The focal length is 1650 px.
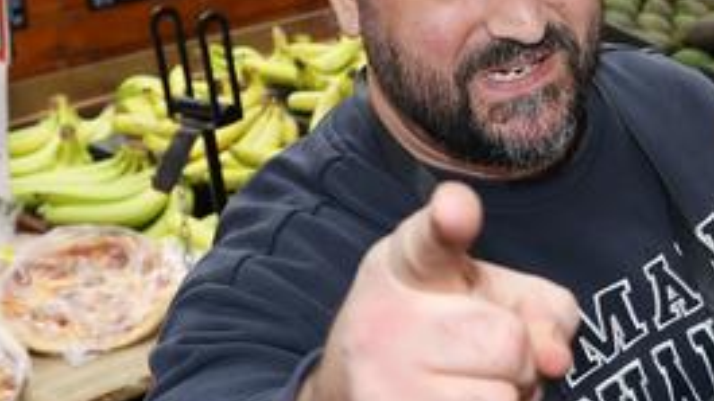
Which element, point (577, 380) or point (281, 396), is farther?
point (577, 380)

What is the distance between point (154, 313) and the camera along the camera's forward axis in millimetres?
3129

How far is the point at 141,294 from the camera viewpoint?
3.21 m

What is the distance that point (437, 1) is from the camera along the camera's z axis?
5.19 feet

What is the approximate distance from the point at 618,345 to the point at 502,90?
336 millimetres

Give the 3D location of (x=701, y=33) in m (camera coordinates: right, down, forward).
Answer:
(0.84, -0.41, 3.95)

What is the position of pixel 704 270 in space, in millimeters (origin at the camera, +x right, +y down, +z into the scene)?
(388, 78, 1813)

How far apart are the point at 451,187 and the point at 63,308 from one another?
7.71 ft

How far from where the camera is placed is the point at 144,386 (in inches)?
115

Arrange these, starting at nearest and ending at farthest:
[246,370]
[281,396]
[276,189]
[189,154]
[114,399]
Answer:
[281,396], [246,370], [276,189], [114,399], [189,154]

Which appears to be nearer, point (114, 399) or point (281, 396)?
point (281, 396)

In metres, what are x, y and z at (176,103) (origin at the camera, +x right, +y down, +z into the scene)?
(-0.34, -0.18, 3.17)

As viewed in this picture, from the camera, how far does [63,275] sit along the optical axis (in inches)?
130

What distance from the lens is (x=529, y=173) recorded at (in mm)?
1728

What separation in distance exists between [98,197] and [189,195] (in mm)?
196

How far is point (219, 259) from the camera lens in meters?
1.69

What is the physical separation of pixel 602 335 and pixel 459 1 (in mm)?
411

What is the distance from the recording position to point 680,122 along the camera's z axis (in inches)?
76.4

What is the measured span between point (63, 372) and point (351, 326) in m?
2.06

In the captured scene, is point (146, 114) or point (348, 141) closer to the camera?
point (348, 141)

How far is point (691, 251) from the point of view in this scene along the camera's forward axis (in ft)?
5.99

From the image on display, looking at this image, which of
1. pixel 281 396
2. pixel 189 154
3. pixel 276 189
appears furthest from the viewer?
pixel 189 154

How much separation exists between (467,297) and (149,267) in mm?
2366
